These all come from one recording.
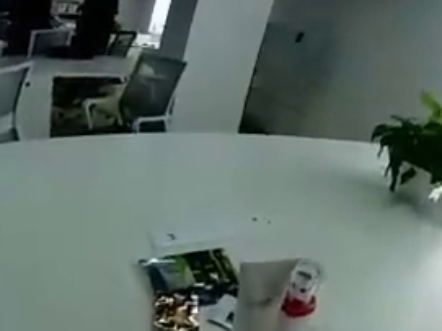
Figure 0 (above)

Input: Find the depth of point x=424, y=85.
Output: ~91.6 in
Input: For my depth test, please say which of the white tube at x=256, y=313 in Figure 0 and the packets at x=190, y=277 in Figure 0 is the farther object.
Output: the packets
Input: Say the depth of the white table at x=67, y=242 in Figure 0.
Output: ~22.0 in
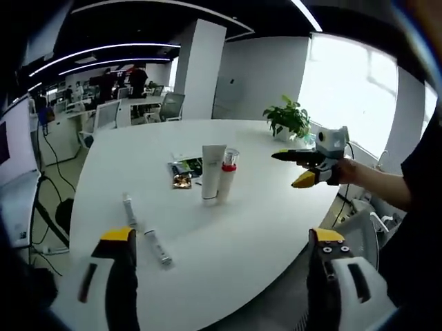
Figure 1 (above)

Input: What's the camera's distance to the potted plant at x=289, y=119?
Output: ~38.5 in
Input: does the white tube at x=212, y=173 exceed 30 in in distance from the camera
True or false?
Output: false
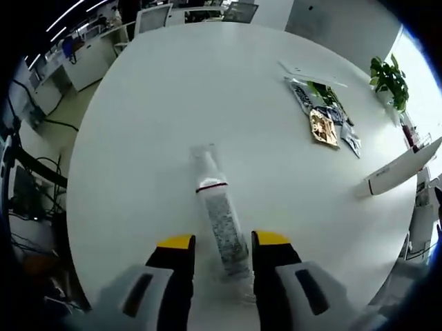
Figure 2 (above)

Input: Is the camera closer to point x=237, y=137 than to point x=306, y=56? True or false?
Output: true
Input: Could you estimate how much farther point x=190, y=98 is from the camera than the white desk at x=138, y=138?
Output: ~1.2 in
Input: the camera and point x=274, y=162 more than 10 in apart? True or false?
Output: false
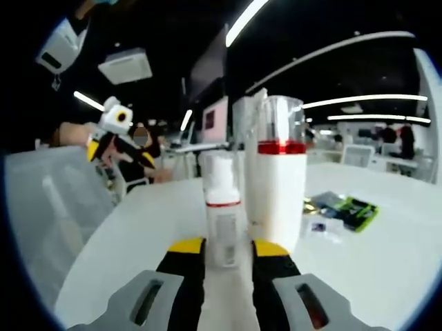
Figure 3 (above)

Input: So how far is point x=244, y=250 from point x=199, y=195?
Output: ~9.5 in
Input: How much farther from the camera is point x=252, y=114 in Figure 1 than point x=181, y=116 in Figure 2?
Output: 112.8 in
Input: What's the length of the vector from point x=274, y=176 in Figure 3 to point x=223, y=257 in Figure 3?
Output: ~3.5 in
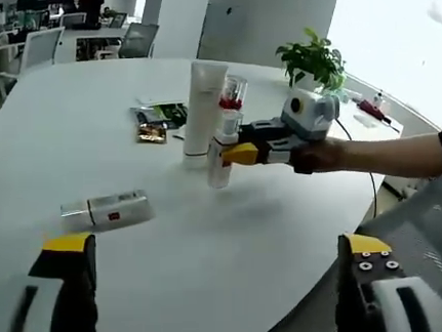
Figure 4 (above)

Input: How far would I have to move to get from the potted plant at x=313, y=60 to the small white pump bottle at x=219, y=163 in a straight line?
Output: ~36.3 in
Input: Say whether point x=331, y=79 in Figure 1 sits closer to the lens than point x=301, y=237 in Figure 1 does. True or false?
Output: false
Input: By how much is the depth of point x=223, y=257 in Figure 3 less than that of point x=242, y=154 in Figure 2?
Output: 1.6 in
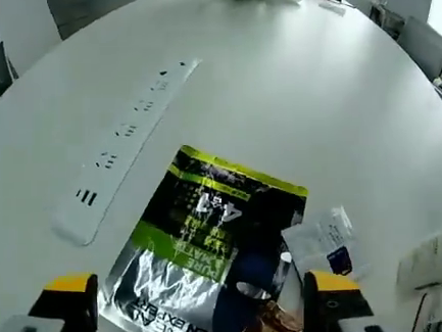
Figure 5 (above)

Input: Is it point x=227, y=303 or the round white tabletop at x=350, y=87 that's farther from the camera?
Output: the round white tabletop at x=350, y=87
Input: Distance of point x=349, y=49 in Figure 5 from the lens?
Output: ~14.2 in
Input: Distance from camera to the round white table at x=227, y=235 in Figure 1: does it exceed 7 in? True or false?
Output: true
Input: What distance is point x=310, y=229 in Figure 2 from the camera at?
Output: ~5.2 in
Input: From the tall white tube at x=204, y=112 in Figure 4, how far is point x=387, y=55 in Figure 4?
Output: ~98.1 in
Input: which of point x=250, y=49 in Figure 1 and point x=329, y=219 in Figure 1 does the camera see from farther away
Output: point x=250, y=49 in Figure 1
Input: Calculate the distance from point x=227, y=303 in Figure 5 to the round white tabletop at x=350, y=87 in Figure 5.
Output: ~12.6 in
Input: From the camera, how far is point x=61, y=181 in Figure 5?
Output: ~7.1 in
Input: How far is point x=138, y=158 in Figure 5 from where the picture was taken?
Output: ~7.6 in
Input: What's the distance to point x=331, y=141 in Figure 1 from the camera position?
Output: ~9.8 in
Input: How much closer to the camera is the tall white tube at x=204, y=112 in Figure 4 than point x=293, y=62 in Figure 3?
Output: 78.0 in
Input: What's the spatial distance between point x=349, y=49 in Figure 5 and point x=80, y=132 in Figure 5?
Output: ~20.7 in
